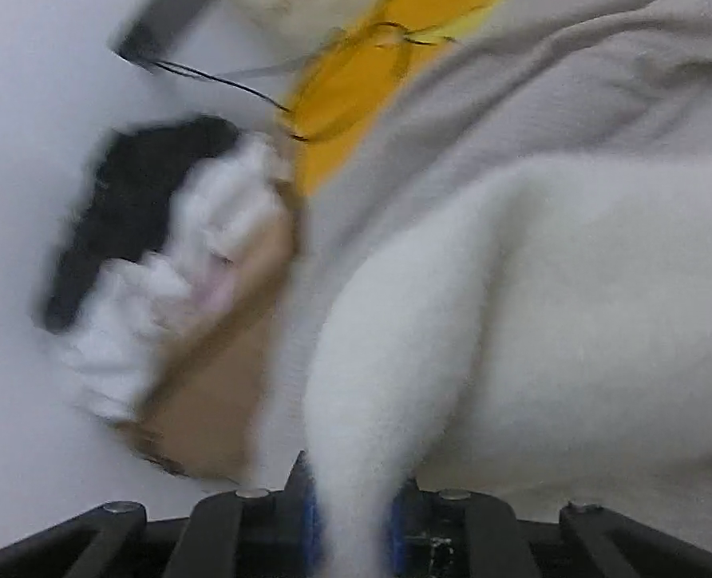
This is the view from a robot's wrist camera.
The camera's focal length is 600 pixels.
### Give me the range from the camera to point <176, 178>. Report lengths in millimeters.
Roughly 875 millimeters from the viewpoint.

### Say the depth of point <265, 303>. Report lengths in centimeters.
Somewhere near 65.5 centimeters.

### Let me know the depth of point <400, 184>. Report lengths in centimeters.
42.8 centimeters from the camera.

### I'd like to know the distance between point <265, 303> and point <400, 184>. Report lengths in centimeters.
27.7 centimeters or so.

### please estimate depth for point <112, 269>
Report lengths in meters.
About 0.777 meters from the camera.

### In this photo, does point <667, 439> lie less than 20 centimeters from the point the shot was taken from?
yes

